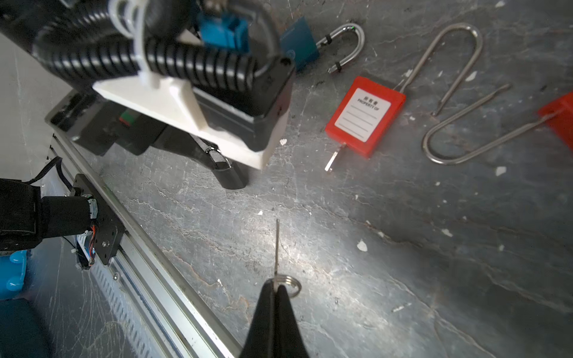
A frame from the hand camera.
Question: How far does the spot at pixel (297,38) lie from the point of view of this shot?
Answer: 0.185 m

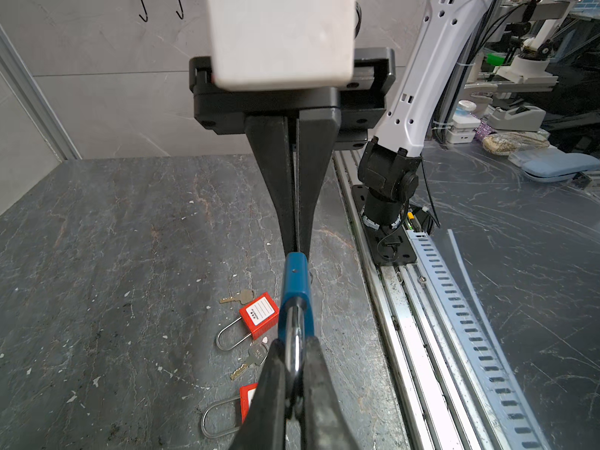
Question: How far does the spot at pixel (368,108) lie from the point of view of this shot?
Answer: 0.137 m

